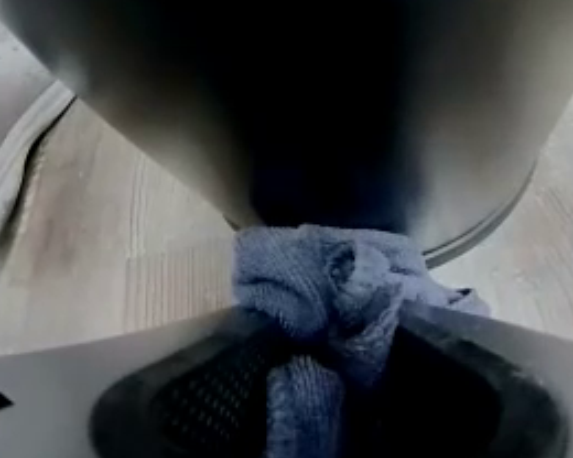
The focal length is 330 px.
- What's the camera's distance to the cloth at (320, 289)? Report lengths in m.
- 0.107 m.
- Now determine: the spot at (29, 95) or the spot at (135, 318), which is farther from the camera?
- The spot at (29, 95).
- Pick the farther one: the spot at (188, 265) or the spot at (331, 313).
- The spot at (188, 265).
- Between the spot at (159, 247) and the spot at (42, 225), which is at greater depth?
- The spot at (42, 225).
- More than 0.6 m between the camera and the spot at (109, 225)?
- No.
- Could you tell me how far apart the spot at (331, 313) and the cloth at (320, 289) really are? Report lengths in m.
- 0.008 m.
